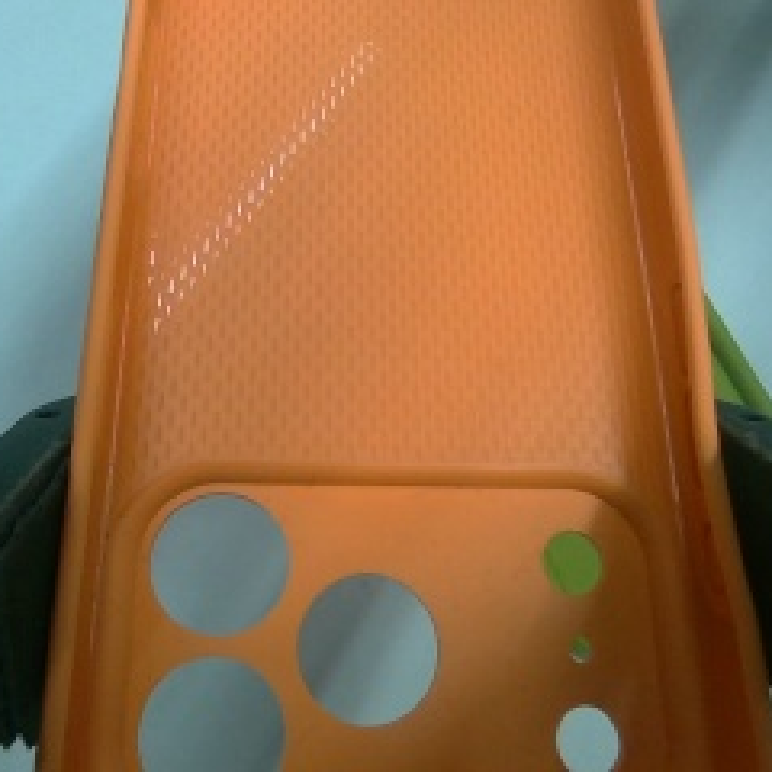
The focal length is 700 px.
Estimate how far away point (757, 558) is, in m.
0.077
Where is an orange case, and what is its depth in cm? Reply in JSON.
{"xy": [397, 352], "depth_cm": 9.5}
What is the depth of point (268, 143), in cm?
10.6
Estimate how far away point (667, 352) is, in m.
0.092
